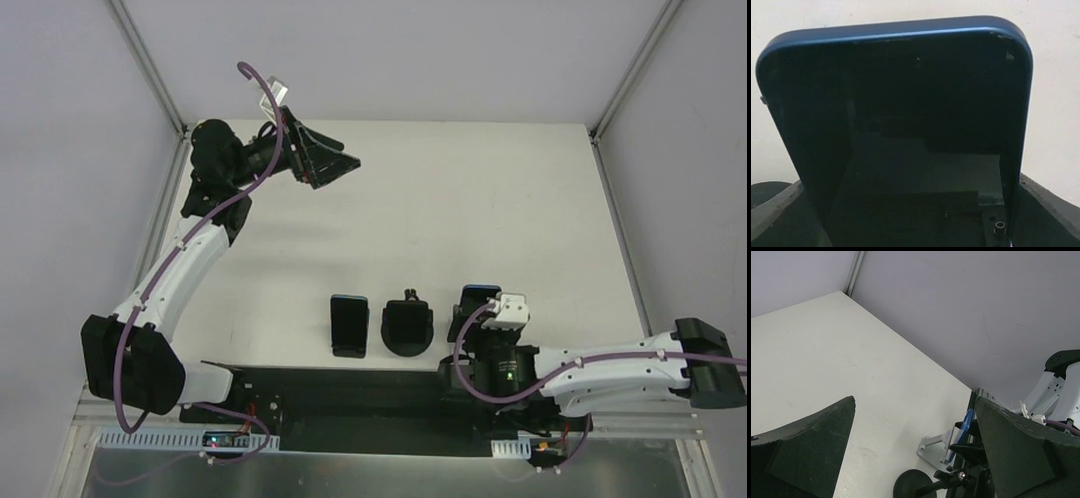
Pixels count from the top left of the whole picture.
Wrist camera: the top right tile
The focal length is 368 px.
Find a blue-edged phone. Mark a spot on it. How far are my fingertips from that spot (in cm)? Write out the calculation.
Where the fingertips would meet: pixel (915, 181), depth ~ 14.9 cm
Blue-edged phone: pixel (909, 123), depth ~ 10.3 cm
Forward = object depth - fingertip depth = 10.3 - 14.9 = -4.6 cm
Right of the fingertips ~ -0.1 cm
Down from the fingertips ~ -2.2 cm
Total distance = sqrt(forward**2 + right**2 + down**2) = sqrt((-4.6)**2 + (-0.1)**2 + (-2.2)**2) = 5.1 cm
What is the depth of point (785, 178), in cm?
28.6
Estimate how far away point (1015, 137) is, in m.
0.107
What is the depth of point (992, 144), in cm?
10.8
